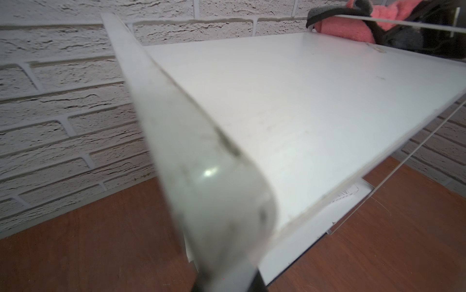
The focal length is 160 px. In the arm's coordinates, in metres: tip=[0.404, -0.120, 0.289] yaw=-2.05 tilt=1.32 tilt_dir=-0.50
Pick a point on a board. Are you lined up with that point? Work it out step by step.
Board: at (290, 101)
Going straight down, the gripper lands: below the image
Offset right in the image ≈ 0.027 m
Offset up in the image ≈ 0.039 m
Image right, in the arm's axes = (cos(yaw), sin(yaw)) = (cos(-2.05), sin(-2.05)) = (-0.461, -0.887)
Image up, in the arm's axes = (-sin(yaw), cos(yaw)) = (0.887, -0.461)
Move = offset right · image right + offset up · image up = 0.027 · (-0.461, -0.887) + 0.039 · (0.887, -0.461) = (0.022, -0.042) m
Goal = tip + move = (0.404, -0.120) + (0.022, -0.042) = (0.426, -0.162) m
Length of the move = √(0.022² + (-0.042)²) = 0.047 m
Lined up (within 0.02 m)? 0.047 ≥ 0.02, so no
